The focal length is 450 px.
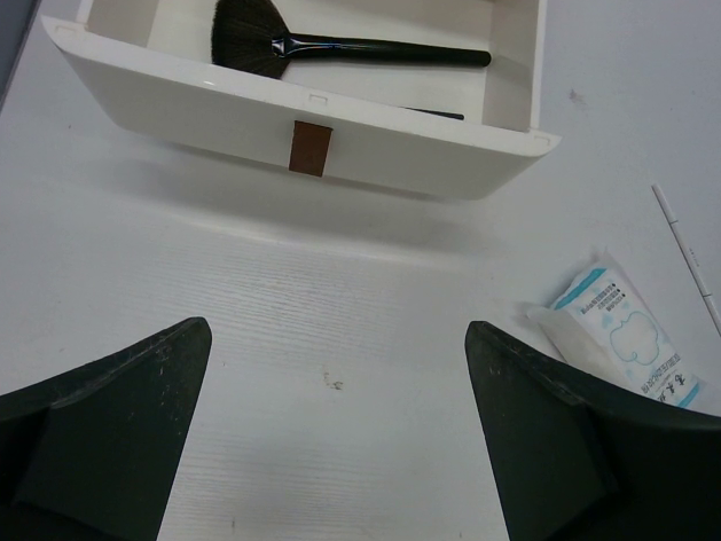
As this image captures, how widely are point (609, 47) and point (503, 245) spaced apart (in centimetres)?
25.3

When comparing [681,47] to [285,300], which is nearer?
[285,300]

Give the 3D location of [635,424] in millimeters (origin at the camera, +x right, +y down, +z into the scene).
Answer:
(39, 22, 63)

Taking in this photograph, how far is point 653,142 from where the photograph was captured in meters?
0.439

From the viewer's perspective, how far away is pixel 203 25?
0.948 feet

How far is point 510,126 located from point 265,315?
21.2 centimetres

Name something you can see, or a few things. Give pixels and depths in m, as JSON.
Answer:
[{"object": "open drawer", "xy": [369, 156], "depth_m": 0.262}, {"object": "black fan brush", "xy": [267, 46], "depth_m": 0.284}, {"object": "thin wooden stick", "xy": [683, 249], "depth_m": 0.417}]

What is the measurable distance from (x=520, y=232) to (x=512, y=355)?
1.004ft

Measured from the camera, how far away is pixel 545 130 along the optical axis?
420 mm

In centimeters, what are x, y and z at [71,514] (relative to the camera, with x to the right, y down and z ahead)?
(-5.1, 4.3, 7.7)

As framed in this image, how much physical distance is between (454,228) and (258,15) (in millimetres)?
215

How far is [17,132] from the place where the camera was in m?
0.334

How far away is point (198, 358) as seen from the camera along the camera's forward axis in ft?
0.458

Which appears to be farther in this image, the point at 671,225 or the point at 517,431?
the point at 671,225

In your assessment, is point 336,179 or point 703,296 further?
point 703,296

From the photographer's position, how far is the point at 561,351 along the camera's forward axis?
0.364 m

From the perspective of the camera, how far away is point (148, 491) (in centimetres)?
10.5

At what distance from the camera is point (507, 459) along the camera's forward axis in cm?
11.1
